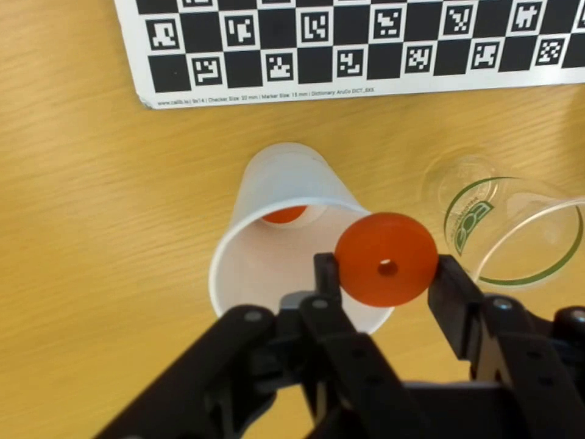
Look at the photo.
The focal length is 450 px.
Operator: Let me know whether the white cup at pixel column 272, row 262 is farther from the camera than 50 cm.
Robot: no
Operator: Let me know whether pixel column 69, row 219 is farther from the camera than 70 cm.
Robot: no
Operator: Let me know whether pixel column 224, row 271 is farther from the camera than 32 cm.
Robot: no
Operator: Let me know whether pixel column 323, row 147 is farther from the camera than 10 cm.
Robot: yes
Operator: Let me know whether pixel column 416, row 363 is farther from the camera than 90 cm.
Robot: no
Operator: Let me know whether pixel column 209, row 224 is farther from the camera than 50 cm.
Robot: no
